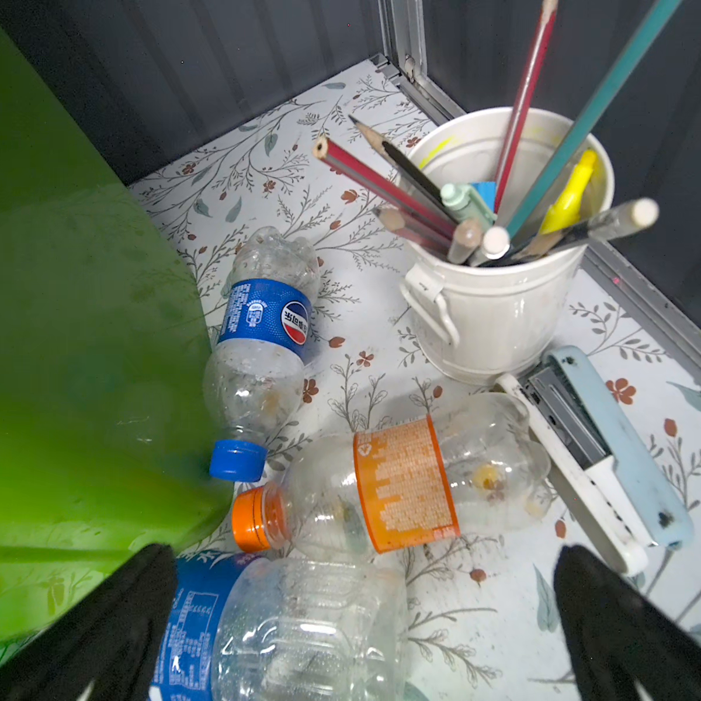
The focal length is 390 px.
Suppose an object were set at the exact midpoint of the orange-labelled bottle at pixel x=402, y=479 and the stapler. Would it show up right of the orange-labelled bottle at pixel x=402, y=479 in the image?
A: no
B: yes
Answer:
B
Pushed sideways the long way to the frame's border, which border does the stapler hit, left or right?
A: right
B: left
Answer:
B
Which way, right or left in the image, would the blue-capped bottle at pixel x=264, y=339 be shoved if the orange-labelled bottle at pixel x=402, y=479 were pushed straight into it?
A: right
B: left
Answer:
B
